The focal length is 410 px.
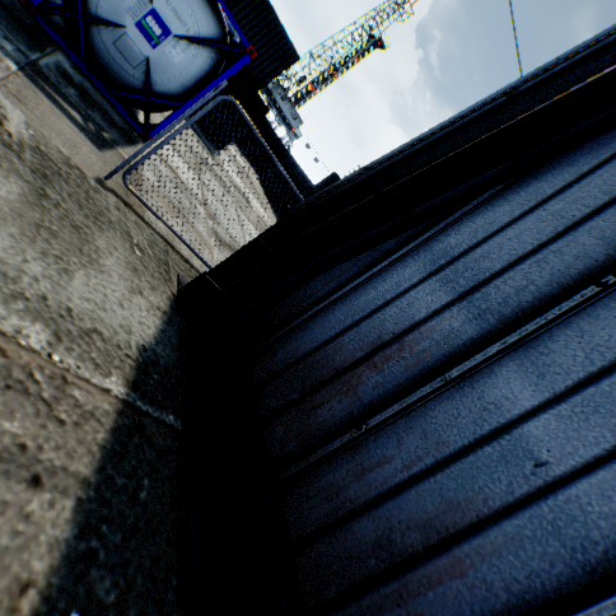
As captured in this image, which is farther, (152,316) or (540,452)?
(152,316)

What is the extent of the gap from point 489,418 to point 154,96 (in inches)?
364

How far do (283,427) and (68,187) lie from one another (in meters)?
2.91

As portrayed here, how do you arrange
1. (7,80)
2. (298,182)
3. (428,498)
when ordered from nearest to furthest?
(428,498) → (7,80) → (298,182)

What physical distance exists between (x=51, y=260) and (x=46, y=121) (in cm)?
355

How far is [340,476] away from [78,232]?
2877 mm

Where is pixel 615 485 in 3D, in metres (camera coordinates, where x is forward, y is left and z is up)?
(1.88, -1.42, -0.82)

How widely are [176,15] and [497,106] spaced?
7.18m

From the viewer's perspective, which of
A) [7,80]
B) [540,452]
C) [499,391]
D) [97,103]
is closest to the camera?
[540,452]

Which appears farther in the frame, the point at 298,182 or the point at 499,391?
the point at 298,182

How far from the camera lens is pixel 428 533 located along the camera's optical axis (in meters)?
2.16

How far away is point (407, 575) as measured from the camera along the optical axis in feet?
6.87

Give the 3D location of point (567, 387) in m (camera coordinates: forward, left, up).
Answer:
(2.24, -1.42, -0.44)

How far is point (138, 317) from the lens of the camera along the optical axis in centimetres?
348

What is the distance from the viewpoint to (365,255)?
3792mm

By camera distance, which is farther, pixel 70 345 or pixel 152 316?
pixel 152 316

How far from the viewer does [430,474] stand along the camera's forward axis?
2.33 meters

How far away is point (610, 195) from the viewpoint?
2816 mm

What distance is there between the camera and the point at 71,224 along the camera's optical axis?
3.43 metres

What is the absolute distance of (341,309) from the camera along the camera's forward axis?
3.52m

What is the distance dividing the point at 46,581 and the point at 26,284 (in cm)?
170

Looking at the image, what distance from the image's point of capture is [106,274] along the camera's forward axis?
3.44 metres

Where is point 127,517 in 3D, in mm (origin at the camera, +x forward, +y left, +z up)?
(2212, 977, -1137)
